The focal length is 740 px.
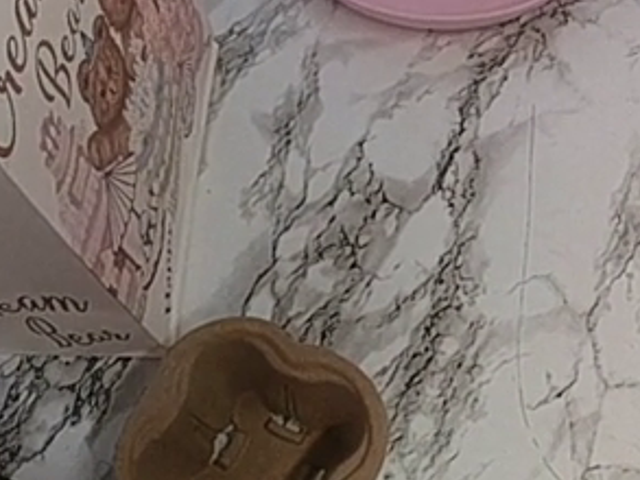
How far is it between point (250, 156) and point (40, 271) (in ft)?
0.540

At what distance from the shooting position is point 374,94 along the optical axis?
42.6 centimetres

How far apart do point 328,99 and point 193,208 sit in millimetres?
103

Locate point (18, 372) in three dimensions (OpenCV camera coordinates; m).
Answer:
(-0.162, 0.071, 0.370)

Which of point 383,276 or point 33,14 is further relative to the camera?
point 383,276

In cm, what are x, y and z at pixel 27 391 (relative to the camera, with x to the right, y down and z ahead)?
(-15.5, 8.0, 36.4)

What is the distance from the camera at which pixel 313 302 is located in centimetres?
36.8

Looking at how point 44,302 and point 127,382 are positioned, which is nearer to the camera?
point 44,302

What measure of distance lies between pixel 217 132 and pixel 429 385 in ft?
0.638

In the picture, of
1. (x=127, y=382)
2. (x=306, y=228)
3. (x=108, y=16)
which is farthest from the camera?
(x=306, y=228)

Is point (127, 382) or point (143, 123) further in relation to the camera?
point (127, 382)

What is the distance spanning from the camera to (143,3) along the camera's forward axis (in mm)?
332

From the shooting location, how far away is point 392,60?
17.25 inches

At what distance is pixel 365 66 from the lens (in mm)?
438

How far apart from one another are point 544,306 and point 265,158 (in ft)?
0.572

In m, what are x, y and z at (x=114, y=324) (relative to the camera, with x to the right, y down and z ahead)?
(-0.094, 0.038, 0.326)

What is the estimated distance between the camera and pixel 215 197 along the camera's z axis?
0.405 metres

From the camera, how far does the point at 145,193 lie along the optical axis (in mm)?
327

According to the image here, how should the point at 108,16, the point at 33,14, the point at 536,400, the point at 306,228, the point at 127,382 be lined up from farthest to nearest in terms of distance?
1. the point at 306,228
2. the point at 127,382
3. the point at 536,400
4. the point at 108,16
5. the point at 33,14

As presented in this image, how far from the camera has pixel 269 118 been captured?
42.8 centimetres

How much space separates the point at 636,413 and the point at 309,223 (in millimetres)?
192

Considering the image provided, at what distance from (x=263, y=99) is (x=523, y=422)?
0.784ft

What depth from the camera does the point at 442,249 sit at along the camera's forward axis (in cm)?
37.2
